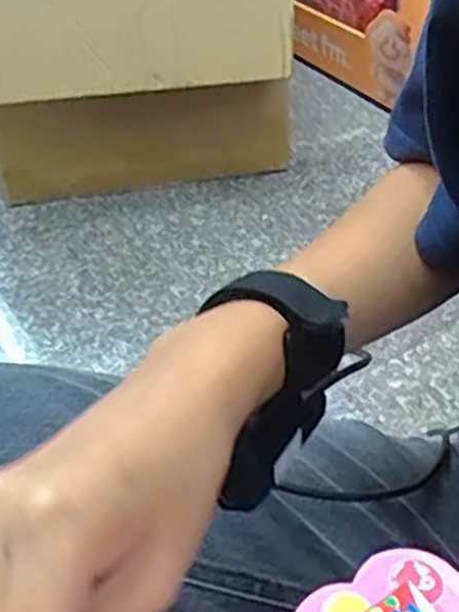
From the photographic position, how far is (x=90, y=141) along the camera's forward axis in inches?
37.59

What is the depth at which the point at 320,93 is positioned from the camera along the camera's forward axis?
3.927 feet

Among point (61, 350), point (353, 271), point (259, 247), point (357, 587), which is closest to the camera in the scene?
point (357, 587)

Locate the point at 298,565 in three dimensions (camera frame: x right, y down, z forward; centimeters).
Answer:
(3.6, 13.5, 41.6)

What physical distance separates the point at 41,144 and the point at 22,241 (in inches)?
4.77

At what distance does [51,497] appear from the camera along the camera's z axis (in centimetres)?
21.3

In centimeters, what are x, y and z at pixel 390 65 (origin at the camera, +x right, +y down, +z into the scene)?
(23.1, -34.5, 107.7)

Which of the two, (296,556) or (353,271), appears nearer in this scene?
(353,271)

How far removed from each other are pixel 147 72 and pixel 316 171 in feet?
0.992

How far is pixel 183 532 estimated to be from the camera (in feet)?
0.807

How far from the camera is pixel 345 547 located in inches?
16.67

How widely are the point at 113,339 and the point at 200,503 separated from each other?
0.572 metres

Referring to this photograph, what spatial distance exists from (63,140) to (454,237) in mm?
688

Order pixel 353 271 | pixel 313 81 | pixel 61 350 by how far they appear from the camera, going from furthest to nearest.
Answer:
1. pixel 313 81
2. pixel 61 350
3. pixel 353 271

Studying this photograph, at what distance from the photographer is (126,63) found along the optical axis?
2.712 feet

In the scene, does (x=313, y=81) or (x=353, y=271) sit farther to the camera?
(x=313, y=81)

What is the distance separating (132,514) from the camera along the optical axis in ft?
0.747

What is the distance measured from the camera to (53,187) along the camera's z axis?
100.8 centimetres

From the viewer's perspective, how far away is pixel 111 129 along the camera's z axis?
95.5cm

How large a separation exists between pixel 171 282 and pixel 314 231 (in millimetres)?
192

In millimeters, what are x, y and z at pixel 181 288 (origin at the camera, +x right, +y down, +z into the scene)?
(-54, -21, 872)

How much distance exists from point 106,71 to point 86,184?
21.1 cm

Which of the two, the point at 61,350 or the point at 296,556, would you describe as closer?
the point at 296,556
